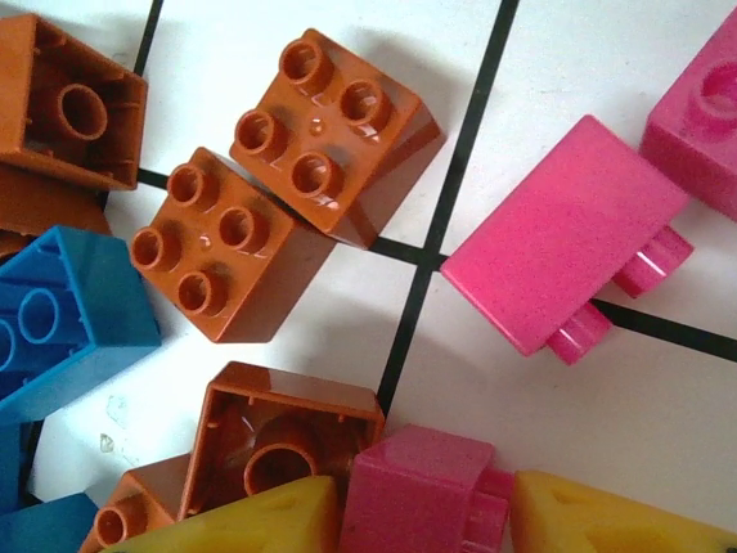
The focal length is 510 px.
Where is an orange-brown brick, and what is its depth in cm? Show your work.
Location: (338, 138)
Edges: (265, 94), (409, 189)
Size in pixels = sqrt((409 - 265)**2 + (189 - 94)**2) = 173 px
Actual size ~ 3.5 cm
Depth = focal length * actual size / size in pixels = 510 * 3.5 / 173 = 10.3 cm
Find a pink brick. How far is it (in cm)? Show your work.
Location: (427, 504)
Edges: (345, 517), (501, 544)
Size in pixels = sqrt((501 - 345)**2 + (544 - 517)**2) = 158 px
Actual size ~ 2.4 cm
Depth = focal length * actual size / size in pixels = 510 * 2.4 / 158 = 7.7 cm
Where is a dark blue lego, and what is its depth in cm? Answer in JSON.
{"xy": [79, 322], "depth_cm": 12.1}
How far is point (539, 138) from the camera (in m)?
0.105
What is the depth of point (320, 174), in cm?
9.9
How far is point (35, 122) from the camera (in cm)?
12.1
